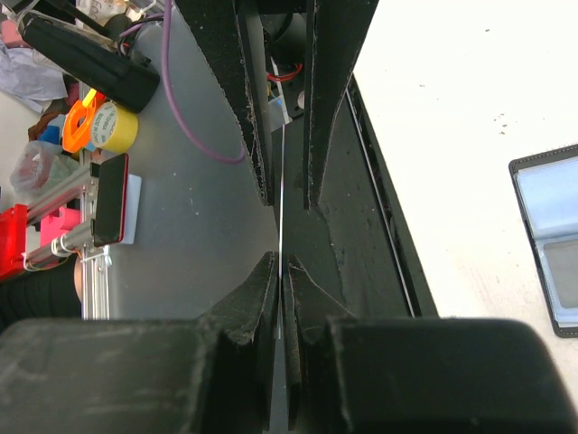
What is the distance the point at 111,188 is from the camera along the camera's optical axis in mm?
614

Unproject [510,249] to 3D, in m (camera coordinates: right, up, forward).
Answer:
(0.204, -0.030, 0.322)

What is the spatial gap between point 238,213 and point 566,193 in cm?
36.7

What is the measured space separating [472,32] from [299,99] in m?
0.21

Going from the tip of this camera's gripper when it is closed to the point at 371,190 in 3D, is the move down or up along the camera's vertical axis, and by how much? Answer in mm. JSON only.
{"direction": "up", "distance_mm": 48}

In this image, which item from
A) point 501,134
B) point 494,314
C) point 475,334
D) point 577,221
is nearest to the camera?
point 475,334

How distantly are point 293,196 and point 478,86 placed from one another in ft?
0.78

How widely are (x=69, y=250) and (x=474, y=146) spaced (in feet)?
2.38

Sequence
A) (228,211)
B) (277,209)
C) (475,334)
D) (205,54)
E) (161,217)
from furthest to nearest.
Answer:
(161,217) > (228,211) > (277,209) > (205,54) > (475,334)

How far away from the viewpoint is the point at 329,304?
9.0 cm

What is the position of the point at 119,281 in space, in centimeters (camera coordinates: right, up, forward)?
(-29.4, -11.6, 62.2)

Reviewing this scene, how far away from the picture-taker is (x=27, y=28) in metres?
0.51

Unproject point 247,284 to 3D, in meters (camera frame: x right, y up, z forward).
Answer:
(-0.012, -0.020, 0.105)

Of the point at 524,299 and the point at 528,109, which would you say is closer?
the point at 524,299

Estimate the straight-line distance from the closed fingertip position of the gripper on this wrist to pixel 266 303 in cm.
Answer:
5.8

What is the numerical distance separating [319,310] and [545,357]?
57mm

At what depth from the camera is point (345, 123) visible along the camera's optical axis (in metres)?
0.44

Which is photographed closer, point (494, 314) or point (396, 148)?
point (494, 314)

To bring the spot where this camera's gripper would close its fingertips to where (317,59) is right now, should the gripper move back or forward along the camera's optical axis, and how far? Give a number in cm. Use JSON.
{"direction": "back", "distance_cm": 4.6}

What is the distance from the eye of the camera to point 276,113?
493 mm

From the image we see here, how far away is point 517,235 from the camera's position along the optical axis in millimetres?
321

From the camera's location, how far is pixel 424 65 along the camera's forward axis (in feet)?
1.30

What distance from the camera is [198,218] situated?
54.3 centimetres

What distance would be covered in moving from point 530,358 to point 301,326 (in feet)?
0.15

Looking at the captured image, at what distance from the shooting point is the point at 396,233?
38.1cm

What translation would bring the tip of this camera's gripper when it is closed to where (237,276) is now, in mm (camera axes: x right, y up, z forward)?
(-64, -63, 334)

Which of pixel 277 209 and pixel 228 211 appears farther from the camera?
pixel 228 211
